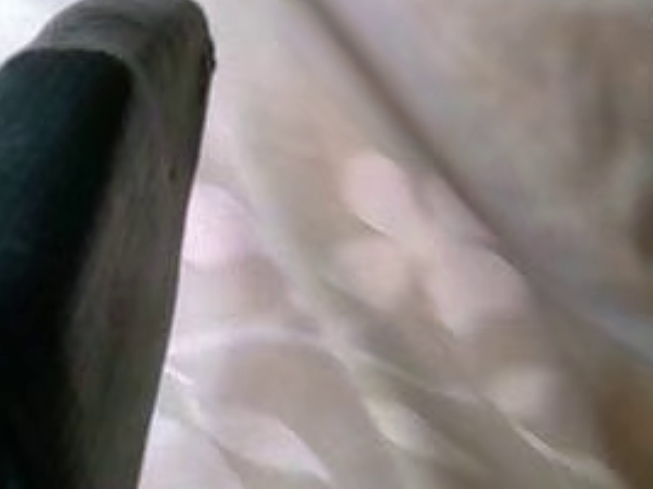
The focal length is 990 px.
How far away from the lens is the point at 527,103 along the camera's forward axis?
0.192m

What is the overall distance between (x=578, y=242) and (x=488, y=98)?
0.035 metres

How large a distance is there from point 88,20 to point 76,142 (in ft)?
0.064

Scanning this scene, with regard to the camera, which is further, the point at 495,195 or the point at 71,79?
the point at 495,195

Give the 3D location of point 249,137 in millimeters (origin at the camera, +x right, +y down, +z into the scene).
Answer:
(-15, -22, 197)

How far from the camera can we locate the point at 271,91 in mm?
201

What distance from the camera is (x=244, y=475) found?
171mm

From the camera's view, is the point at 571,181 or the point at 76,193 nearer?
the point at 76,193

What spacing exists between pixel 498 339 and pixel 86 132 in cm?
11.9

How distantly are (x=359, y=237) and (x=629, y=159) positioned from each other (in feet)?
0.182

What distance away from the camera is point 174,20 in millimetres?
90

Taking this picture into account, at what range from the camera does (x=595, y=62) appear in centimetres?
19.4

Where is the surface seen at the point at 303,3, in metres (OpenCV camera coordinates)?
(-0.005, -0.052, 0.208)

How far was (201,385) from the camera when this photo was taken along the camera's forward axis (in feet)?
0.587

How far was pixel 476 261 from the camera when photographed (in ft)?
0.593

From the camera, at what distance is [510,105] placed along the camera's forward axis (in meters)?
0.192

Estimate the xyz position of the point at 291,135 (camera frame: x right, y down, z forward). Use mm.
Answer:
(-7, -22, 196)

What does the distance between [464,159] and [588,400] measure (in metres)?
0.051

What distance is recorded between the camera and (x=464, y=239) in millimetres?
183

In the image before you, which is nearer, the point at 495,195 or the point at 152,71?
the point at 152,71
